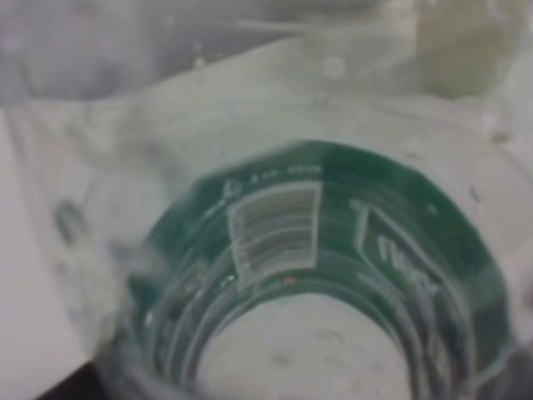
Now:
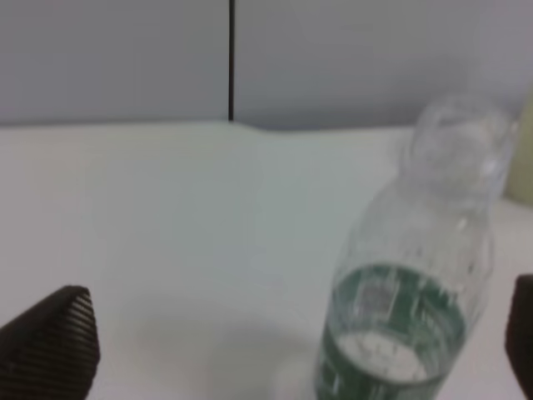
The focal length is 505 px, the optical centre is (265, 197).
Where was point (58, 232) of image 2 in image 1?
out of view
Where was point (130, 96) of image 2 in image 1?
out of view
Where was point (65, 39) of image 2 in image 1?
out of view
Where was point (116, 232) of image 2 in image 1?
out of view
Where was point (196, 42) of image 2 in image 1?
out of view
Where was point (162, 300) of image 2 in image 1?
out of view
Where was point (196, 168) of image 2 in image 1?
out of view
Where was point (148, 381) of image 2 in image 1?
out of view
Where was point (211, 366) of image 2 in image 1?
out of view
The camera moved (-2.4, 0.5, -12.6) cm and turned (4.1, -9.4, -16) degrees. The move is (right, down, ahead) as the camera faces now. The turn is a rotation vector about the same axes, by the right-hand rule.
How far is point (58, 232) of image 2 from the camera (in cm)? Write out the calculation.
In image 1: out of view, so can't triangulate
Depth ≈ 27.6 cm
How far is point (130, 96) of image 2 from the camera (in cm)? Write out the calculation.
In image 1: out of view, so can't triangulate
Depth ≈ 42.6 cm
